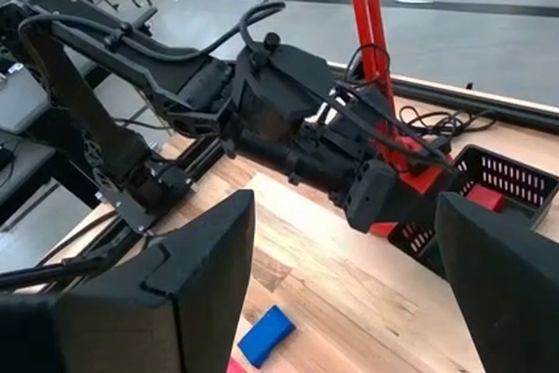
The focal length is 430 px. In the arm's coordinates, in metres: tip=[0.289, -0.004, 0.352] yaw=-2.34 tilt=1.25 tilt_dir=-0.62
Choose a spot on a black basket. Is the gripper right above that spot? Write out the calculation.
Black basket: at (529, 187)
Where the gripper would land: below the image
Error right in the image: about 0.098 m
Error up in the image: about 0.248 m
Image right, in the arm's axes = (cos(yaw), sin(yaw)) = (cos(-2.34), sin(-2.34)) = (-0.696, -0.718)
Image up, in the arm's axes = (-sin(yaw), cos(yaw)) = (0.718, -0.696)
Move = error right * image right + error up * image up = 0.098 * (-0.696, -0.718) + 0.248 * (0.718, -0.696) = (0.110, -0.243) m
New position = tip + move = (0.289, -0.004) + (0.110, -0.243) = (0.399, -0.247) m
Distance to move = sqrt(0.110^2 + (-0.243)^2) = 0.267 m
Lined up (within 0.02 m)? 0.267 >= 0.02, so no
